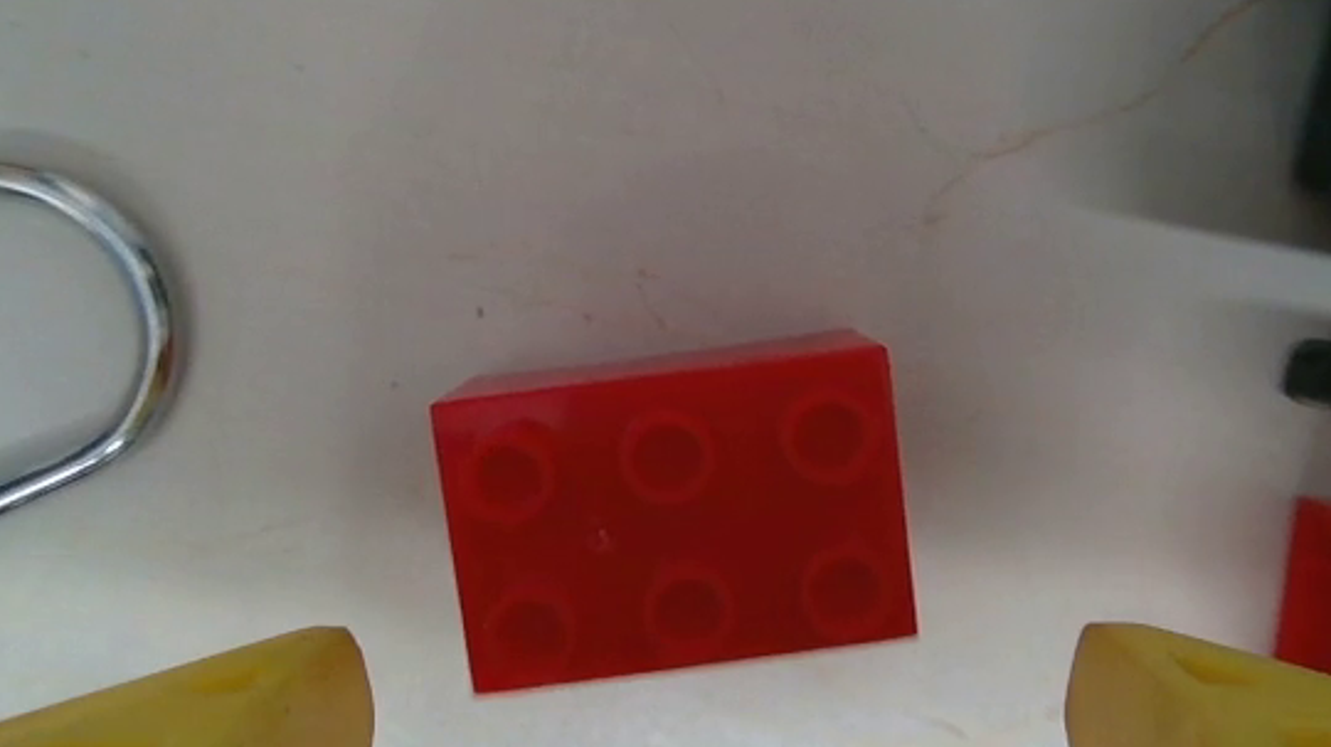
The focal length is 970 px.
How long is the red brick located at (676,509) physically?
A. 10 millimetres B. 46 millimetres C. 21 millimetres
B
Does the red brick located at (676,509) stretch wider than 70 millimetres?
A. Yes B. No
B
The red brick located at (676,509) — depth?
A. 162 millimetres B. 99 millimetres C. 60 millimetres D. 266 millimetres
B
